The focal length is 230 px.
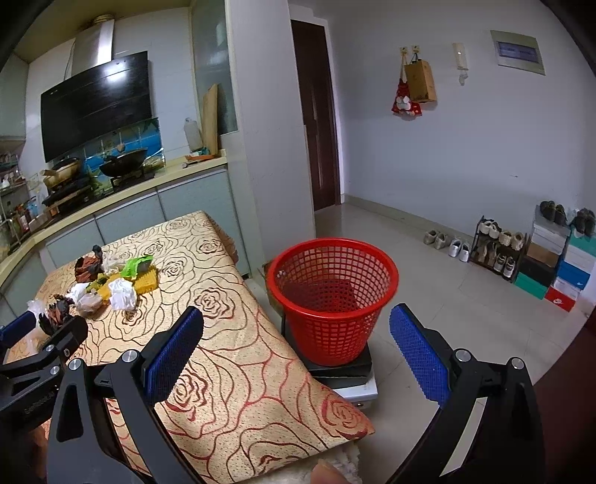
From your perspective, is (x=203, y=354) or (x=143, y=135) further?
(x=143, y=135)

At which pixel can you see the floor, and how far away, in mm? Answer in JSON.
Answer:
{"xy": [428, 283], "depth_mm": 1214}

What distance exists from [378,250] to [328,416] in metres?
0.291

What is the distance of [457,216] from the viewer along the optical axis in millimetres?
1489

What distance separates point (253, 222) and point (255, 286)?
1.580 feet

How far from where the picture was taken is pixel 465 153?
48.43 inches

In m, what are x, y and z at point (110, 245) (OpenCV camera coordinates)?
(-0.582, 0.003, 0.543)

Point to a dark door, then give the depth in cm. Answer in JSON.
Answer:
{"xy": [316, 119], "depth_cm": 198.0}

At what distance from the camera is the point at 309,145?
2059mm

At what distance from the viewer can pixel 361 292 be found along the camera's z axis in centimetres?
44.5

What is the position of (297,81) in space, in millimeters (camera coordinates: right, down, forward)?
(3, -749, 863)

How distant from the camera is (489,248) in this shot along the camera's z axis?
3.742 ft

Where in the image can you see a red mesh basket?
[331, 298]

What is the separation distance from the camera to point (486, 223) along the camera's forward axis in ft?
3.783

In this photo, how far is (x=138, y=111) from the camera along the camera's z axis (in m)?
1.023

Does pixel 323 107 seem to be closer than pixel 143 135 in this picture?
No

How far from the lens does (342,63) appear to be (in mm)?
1701

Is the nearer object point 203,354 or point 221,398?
point 221,398

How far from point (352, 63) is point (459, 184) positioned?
4.752 feet

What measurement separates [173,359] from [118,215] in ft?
3.744
